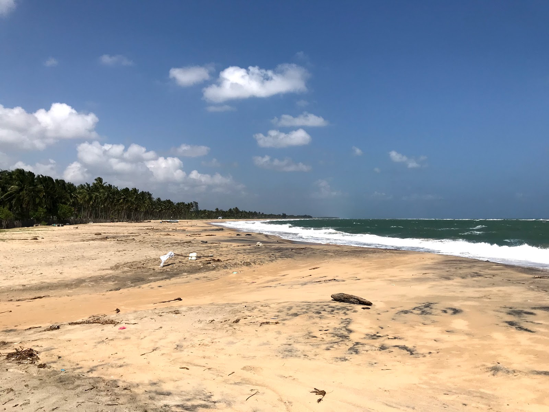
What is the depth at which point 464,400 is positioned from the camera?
4402 millimetres

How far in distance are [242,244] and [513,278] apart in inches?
790

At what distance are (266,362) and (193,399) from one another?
5.29 feet

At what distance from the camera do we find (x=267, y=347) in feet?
20.6

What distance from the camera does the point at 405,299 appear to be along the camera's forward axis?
9711 millimetres

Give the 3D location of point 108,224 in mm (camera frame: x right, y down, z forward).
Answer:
(-37922, 4266, 74188)

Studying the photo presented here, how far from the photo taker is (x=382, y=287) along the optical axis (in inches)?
460

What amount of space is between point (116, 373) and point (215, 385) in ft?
5.50

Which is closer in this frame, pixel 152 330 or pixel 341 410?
pixel 341 410

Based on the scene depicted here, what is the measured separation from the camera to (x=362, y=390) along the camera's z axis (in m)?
4.64

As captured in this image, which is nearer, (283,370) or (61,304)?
(283,370)

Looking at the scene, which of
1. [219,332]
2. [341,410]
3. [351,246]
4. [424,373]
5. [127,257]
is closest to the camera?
[341,410]

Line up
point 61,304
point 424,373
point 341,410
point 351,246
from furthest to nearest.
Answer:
point 351,246 → point 61,304 → point 424,373 → point 341,410

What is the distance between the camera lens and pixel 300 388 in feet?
15.3

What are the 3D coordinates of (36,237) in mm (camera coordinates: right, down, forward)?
(-22382, 2981, 30547)

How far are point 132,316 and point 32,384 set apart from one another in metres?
4.01

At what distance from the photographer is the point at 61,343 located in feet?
21.1

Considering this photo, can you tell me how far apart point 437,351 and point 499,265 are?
628 inches

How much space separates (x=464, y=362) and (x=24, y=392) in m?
6.64

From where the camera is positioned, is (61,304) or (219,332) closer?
(219,332)

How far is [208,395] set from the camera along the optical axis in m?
4.43

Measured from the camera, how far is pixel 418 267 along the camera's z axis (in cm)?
1734

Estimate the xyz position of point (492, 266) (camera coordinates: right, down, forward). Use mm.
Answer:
(11754, 3283, 17531)
